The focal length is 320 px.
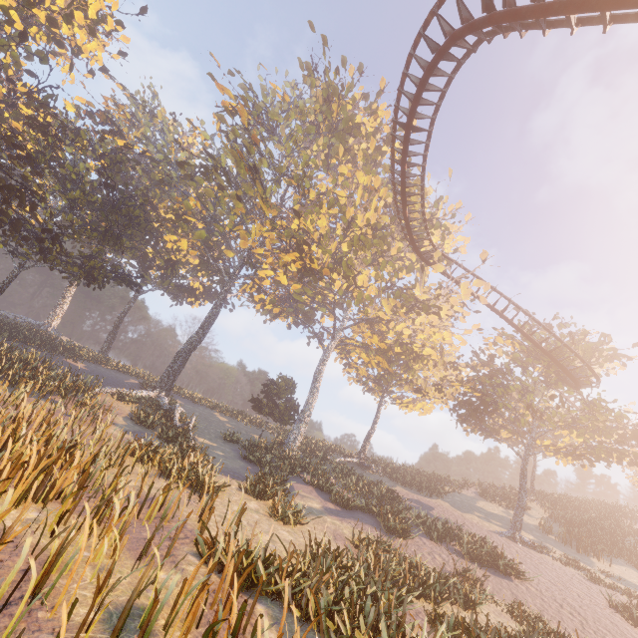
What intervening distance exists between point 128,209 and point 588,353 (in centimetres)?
4121

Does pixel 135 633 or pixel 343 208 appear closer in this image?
pixel 135 633

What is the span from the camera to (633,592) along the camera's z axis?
2052 centimetres

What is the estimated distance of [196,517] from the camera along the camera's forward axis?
33.2ft

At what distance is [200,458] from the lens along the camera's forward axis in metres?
16.4

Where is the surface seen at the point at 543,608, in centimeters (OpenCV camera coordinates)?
(1048, 1350, 1488)

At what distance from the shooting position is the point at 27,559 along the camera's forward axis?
5055 millimetres

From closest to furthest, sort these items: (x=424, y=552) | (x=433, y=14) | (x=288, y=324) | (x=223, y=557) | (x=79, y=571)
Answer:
1. (x=79, y=571)
2. (x=223, y=557)
3. (x=433, y=14)
4. (x=424, y=552)
5. (x=288, y=324)

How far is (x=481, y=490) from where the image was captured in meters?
36.8

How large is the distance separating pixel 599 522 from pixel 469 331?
23617 millimetres

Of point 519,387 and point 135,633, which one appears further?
point 519,387

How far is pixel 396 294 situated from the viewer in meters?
30.5

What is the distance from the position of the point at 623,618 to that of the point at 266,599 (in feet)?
70.3

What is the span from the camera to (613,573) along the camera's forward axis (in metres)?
23.4

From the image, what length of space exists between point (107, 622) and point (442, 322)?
3984cm

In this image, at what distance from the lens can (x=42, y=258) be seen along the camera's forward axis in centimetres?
2186

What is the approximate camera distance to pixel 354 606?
7012mm

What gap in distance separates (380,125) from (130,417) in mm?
37541

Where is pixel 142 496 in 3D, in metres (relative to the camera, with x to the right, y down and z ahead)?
(-5.63, 5.66, 10.15)

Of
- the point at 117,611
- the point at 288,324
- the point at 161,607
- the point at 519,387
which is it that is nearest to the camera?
the point at 161,607

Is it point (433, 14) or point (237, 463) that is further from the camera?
point (237, 463)

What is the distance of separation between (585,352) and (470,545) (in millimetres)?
20103

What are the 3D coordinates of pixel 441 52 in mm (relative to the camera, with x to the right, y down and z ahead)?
(4812, -10508, 12570)
